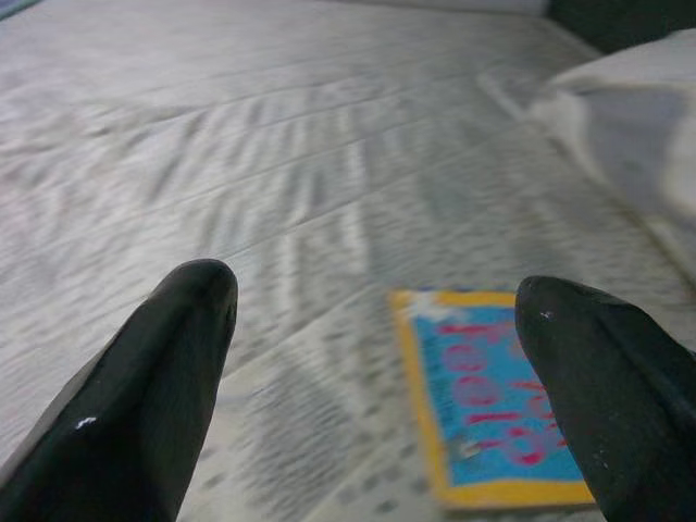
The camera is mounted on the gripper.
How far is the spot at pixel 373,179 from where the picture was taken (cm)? About 50.0 cm
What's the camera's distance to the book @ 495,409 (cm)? About 28.4 cm
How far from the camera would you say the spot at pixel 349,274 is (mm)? About 377 mm
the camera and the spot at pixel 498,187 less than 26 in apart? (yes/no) Yes
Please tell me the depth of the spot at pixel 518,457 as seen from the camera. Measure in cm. About 26.1 cm
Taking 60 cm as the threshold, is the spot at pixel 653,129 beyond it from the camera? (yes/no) No
